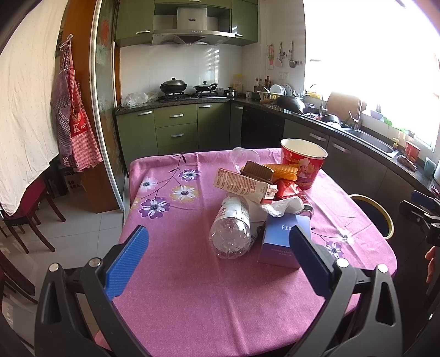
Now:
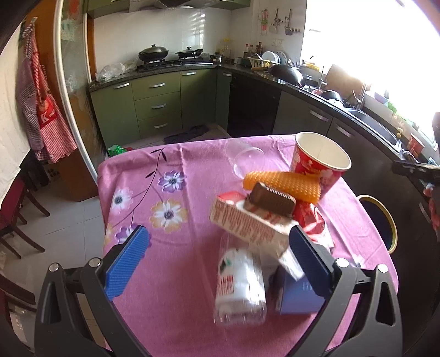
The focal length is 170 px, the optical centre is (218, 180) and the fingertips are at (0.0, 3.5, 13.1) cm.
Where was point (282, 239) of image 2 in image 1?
[261, 187]
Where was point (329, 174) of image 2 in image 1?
[307, 162]
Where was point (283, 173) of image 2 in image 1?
[270, 164]
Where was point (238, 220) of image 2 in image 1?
[232, 181]
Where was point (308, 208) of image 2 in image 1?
[288, 184]
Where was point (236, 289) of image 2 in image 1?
[227, 212]
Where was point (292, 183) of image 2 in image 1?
[275, 167]
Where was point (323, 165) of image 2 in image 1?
[300, 155]
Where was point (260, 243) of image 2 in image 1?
[247, 194]
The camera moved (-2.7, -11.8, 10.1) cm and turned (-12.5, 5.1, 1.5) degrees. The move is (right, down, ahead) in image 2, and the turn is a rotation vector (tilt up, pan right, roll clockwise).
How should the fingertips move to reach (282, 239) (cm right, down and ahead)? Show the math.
In image 1: (261, 187)
Lens distortion: small
Corrected for the turn = (261, 187) rotated by (12.5, -5.1, -1.5) degrees = (245, 149)
Disparity in y = 149 − 239 = -90 px
Pixels from centre = 149 − 180 = -31 px
Depth = (focal length × move down − pixels from centre × move ahead) / disparity = (170 × (-11.8) − (-31) × 10.1) / (-90) = (-2006 − (-313.1)) / (-90) = -1692.9 / (-90) = 18.8 cm
Right of the camera ≈ 7.9 cm
Down from the camera ≈ 7.3 cm
Offset = (right, down, depth) − fingertips = (7.9, 7.3, 18.8) − (0.0, 3.5, 13.1) = (7.9, 3.8, 5.7) cm
Between the fingers? no
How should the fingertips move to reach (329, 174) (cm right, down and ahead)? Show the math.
In image 1: (307, 162)
Lens distortion: noticeable, but triangulation still works here
Corrected for the turn = (307, 162) rotated by (12.5, -5.1, -1.5) degrees = (291, 122)
Disparity in y = 122 − 174 = -52 px
Pixels from centre = 122 − 180 = -58 px
Depth = (focal length × move down − pixels from centre × move ahead) / disparity = (170 × (-11.8) − (-58) × 10.1) / (-52) = (-2006 − (-585.8)) / (-52) = -1420.2 / (-52) = 27.3 cm
Right of the camera ≈ 21.3 cm
Down from the camera ≈ -1.2 cm
Offset = (right, down, depth) − fingertips = (21.3, -1.2, 27.3) − (0.0, 3.5, 13.1) = (21.3, -4.7, 14.2) cm
Between the fingers? no
